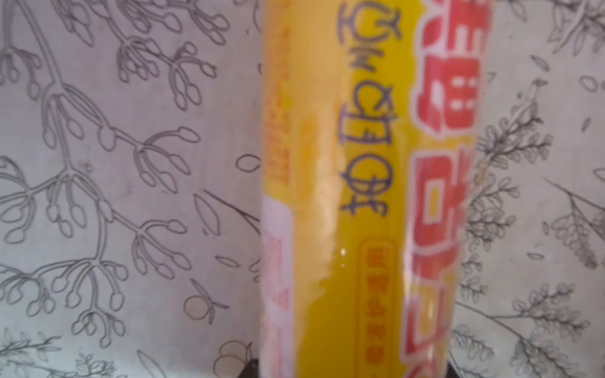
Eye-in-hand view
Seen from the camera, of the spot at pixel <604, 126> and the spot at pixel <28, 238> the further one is the spot at pixel <28, 238>.
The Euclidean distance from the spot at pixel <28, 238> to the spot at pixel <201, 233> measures 1.8 inches.
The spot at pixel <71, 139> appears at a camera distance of 3.8 inches.
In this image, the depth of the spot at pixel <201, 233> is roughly 3.9 inches.
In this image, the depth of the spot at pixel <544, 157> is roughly 3.2 inches.
